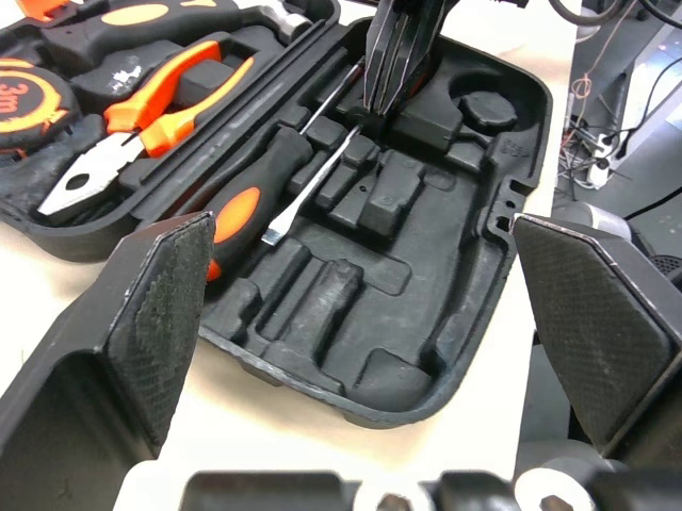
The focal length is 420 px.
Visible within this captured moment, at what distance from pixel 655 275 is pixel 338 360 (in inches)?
4.94

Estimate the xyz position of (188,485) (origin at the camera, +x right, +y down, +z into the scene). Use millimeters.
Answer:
(-17, 26, 47)

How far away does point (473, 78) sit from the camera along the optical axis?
278 millimetres

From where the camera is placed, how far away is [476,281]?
0.187 meters

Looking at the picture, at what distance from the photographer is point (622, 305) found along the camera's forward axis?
6.3 centimetres

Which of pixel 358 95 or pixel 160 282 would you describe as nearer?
pixel 160 282

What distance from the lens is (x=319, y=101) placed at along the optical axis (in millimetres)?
247

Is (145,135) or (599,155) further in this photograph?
(599,155)

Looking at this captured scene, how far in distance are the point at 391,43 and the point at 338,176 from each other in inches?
3.05

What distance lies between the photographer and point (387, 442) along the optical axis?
158 millimetres

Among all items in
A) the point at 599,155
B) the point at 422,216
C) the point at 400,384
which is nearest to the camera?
the point at 400,384

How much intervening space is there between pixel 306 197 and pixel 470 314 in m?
0.095

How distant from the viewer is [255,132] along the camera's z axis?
215 millimetres

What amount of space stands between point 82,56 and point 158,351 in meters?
0.226

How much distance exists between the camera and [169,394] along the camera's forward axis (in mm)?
72

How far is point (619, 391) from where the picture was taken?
0.211 feet

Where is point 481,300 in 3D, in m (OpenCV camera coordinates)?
(0.061, 0.020, 0.183)

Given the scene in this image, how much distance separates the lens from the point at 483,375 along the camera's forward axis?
17.6cm

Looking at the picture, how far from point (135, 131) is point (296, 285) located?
11.6cm

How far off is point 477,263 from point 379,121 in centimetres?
10.2

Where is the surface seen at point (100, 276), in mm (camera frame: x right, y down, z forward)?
(-38, 3, 65)

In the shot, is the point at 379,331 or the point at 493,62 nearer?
the point at 379,331

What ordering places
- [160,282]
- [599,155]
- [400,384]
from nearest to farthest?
[160,282] → [400,384] → [599,155]
